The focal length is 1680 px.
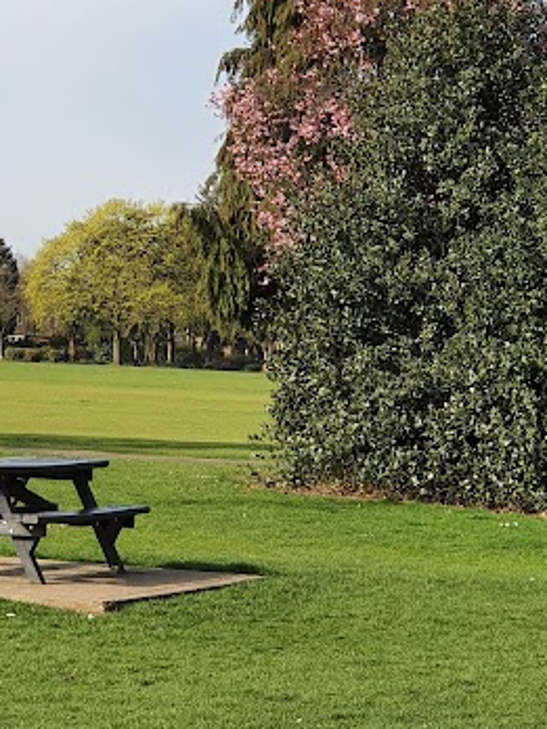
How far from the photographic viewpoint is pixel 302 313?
2414 cm

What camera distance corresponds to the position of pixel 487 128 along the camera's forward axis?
75.0 ft

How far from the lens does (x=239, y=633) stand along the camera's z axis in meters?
11.1

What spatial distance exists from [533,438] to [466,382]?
1142mm

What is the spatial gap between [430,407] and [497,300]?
1.73m

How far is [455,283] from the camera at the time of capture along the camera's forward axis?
72.4ft

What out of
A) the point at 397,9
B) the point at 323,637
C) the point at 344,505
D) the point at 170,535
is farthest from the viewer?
the point at 397,9

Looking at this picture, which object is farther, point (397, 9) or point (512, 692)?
point (397, 9)

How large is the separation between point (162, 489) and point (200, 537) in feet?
17.5

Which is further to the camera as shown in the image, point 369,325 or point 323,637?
point 369,325

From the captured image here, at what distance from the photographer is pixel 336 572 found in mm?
14347

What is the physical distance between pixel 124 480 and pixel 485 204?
6595mm

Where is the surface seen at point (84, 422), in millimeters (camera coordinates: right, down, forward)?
(-5071, 1547, 45304)

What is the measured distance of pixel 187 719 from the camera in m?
8.35

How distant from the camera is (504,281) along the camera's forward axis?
21.8 m

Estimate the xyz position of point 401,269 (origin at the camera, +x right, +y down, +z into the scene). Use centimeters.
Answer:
(171, -128, 2257)

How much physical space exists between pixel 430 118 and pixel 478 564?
27.0 ft

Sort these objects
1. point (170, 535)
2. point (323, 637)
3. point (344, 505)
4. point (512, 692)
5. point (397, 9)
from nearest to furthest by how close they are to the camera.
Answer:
point (512, 692), point (323, 637), point (170, 535), point (344, 505), point (397, 9)

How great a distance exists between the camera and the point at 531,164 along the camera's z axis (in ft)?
71.9

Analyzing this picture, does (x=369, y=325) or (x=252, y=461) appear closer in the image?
(x=369, y=325)

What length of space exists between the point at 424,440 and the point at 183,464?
6.77m

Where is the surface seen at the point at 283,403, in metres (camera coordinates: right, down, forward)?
(0.15, 0.56, 24.35)

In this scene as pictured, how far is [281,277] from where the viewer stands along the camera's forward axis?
2490 cm
